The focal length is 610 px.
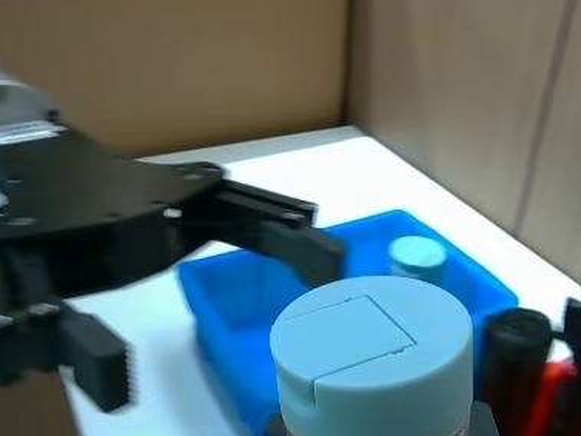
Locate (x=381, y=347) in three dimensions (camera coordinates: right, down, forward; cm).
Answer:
(1.9, 2.8, 12.8)

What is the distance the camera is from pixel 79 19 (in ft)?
2.43

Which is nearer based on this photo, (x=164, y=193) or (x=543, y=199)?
(x=164, y=193)

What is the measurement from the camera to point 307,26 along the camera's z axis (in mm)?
878

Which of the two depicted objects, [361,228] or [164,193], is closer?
[164,193]

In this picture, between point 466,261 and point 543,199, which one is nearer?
point 466,261

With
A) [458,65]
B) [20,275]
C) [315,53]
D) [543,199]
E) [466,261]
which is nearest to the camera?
[20,275]

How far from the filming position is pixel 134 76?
2.632ft

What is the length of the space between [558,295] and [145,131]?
563 mm

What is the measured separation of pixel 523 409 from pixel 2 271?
26.7cm

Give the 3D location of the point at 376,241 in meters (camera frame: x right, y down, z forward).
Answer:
(0.086, 0.023, 0.599)

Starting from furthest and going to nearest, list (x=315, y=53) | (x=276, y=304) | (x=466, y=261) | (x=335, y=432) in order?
(x=315, y=53), (x=276, y=304), (x=466, y=261), (x=335, y=432)

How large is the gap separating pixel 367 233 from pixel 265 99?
0.38 meters

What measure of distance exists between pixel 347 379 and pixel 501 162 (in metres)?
0.62

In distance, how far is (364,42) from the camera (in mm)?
887

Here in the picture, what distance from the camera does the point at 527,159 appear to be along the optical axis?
65.2 centimetres

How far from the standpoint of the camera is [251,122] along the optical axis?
91.1 centimetres

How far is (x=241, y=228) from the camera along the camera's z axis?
9.28 inches

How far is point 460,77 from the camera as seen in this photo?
72.5cm

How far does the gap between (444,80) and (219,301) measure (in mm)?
411

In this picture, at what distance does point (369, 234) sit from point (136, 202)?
0.41 metres

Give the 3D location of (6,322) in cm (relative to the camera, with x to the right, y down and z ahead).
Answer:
(-6.7, 2.5, 15.1)

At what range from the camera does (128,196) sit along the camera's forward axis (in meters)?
0.21
